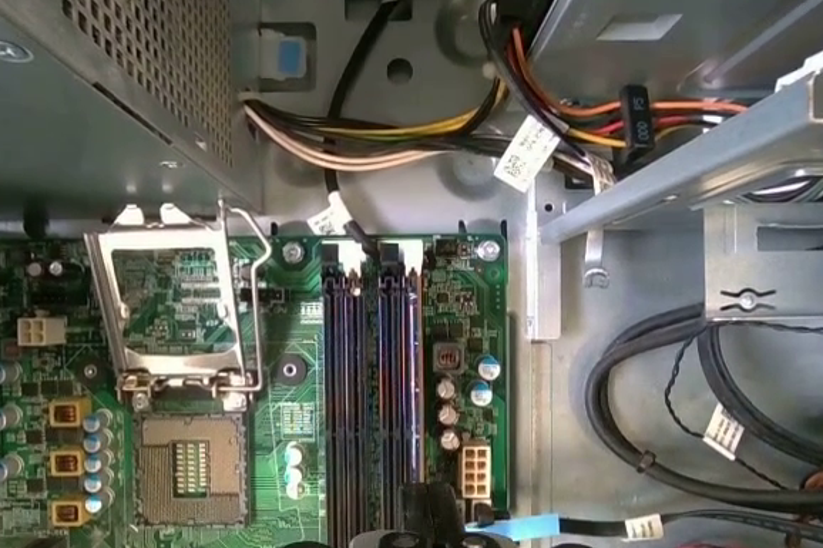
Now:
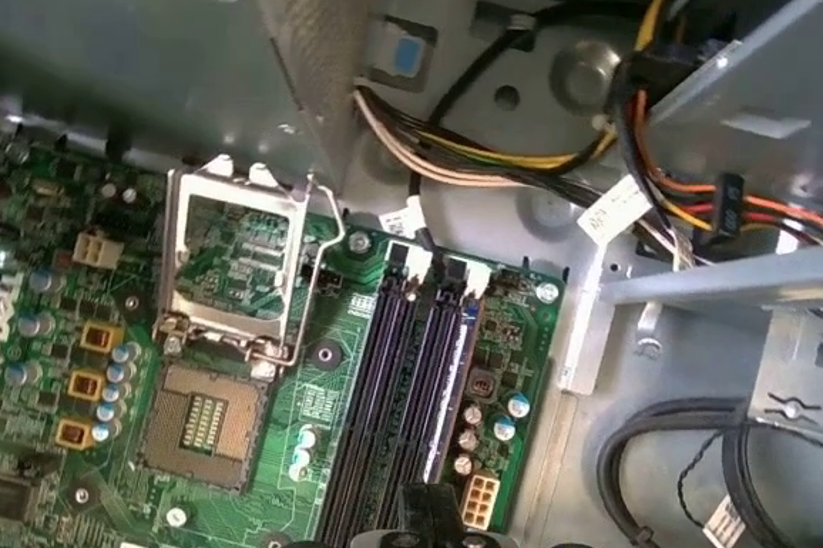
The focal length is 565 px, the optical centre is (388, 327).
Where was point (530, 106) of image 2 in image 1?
[424, 72]
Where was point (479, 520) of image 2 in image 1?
[480, 489]
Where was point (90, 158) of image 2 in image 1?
[10, 243]
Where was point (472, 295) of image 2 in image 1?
[412, 273]
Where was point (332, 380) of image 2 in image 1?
[304, 393]
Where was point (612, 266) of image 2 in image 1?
[547, 207]
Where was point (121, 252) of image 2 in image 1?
[66, 325]
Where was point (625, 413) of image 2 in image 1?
[600, 346]
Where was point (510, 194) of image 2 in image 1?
[429, 164]
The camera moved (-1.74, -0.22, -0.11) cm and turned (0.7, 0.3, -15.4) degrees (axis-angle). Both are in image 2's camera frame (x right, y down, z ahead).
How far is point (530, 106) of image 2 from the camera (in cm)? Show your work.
Same point in image 1: (424, 72)
Lens distortion: small
Without the rotation = (424, 72) rotated by (-0.7, -0.3, 15.4) degrees = (486, 99)
Shift in x = 486 − 530 = -44 px
Pixels from centre = 486 − 388 = 98 px
Depth = (focal length × move right − pixels from centre × move ahead) / shift = (565 × (-1.74) − 98 × (-0.11)) / (-44) = (-983.1 − (-10.78)) / (-44) = -972.32 / (-44) = 22.1 cm
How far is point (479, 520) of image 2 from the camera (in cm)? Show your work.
Same point in image 1: (480, 489)
Lens distortion: small
Without the rotation = (480, 489) rotated by (-0.7, -0.3, 15.4) degrees = (430, 515)
Shift in x = 430 − 479 = -49 px
Pixels from centre = 430 − 388 = 42 px
Depth = (focal length × move right − pixels from centre × move ahead) / shift = (565 × (-1.74) − 42 × (-0.11)) / (-49) = (-983.1 − (-4.62)) / (-49) = -978.48 / (-49) = 20.0 cm
